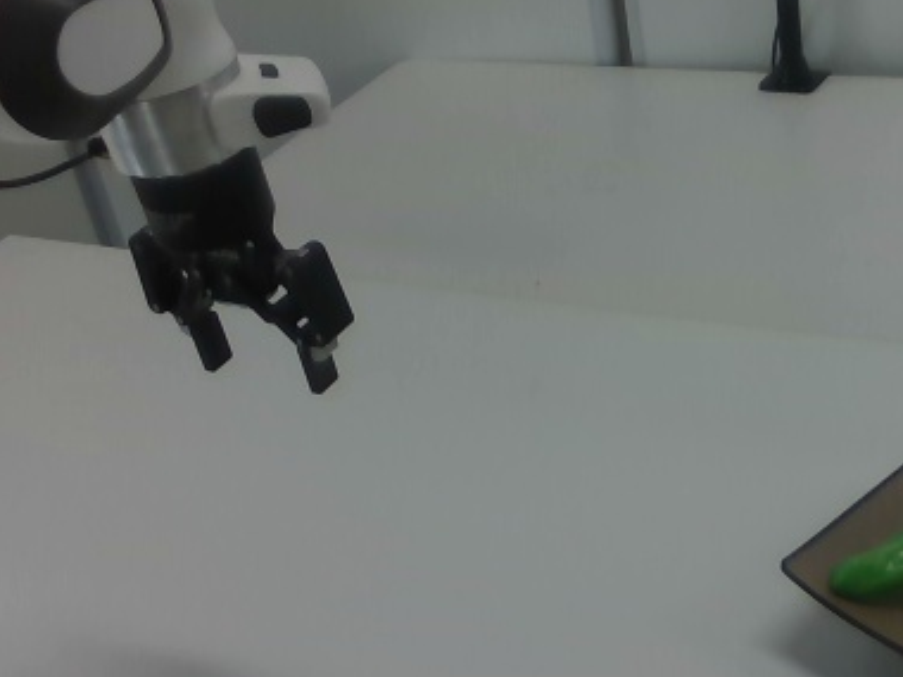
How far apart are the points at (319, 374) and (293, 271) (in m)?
0.083
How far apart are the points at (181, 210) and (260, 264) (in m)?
0.058
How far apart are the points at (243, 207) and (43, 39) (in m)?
0.184
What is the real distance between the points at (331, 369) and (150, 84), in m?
0.218
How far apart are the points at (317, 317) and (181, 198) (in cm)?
10.5
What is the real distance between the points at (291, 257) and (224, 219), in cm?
4.4
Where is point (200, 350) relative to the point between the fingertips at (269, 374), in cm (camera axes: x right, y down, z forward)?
-4.7, -1.6, 0.4
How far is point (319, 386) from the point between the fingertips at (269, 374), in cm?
5.1
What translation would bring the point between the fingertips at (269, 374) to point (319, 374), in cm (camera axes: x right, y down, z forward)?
4.0, 0.0, -3.7
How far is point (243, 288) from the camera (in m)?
0.886
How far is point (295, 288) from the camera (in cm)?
87.1
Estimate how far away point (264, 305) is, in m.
0.889
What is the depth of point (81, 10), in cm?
70.4
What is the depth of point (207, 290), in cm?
91.7
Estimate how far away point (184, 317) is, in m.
0.944
